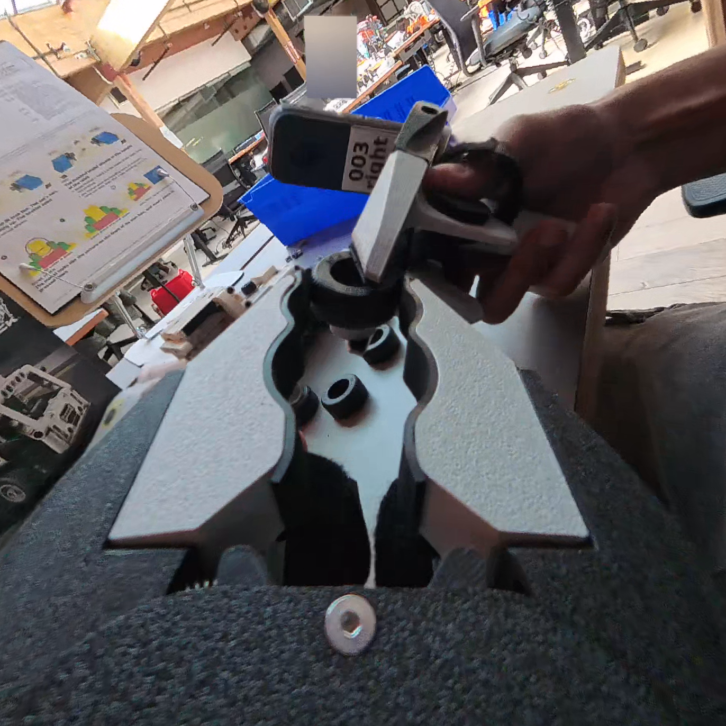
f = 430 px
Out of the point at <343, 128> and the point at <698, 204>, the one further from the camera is the point at <698, 204>.
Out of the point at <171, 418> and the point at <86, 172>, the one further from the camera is the point at <86, 172>.
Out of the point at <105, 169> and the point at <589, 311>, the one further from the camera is the point at <105, 169>.
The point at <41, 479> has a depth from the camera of 47.2 cm.
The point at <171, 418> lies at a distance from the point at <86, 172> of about 71.0 cm.
